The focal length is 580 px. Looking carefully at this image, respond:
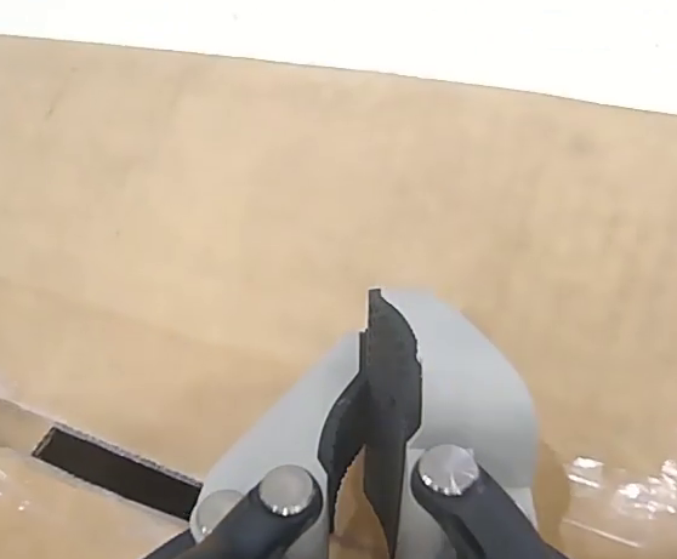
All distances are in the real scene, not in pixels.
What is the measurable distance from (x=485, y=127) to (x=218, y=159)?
76mm

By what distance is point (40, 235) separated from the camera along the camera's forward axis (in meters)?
0.183

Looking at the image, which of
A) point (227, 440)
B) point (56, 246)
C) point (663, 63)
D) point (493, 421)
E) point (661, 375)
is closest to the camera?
point (493, 421)

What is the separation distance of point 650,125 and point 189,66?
0.133 meters

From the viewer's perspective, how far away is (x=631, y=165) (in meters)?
0.126

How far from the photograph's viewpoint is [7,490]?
0.138 m

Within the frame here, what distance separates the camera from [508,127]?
5.51 inches

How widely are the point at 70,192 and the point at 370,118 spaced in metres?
0.095

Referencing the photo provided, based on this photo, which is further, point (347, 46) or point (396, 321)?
point (347, 46)

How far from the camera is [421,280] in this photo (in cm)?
13.5

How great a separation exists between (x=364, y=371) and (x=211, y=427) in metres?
0.050

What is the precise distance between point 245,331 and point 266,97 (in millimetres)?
70

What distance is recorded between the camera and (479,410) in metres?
0.091

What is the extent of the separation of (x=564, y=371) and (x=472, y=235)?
37 millimetres

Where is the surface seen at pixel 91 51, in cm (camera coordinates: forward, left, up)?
(20.3, 8.2, 7.5)

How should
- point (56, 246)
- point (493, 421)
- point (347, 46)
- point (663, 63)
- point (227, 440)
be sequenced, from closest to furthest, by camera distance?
1. point (493, 421)
2. point (227, 440)
3. point (56, 246)
4. point (663, 63)
5. point (347, 46)

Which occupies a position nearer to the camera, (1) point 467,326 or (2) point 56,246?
(1) point 467,326

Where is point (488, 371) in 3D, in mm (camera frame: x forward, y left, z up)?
(95, -24, -15)

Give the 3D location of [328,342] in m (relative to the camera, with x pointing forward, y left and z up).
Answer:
(0.139, 0.003, -0.015)

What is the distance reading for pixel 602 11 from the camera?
0.333 m

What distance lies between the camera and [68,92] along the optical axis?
20.0 cm

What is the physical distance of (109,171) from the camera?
7.21 inches
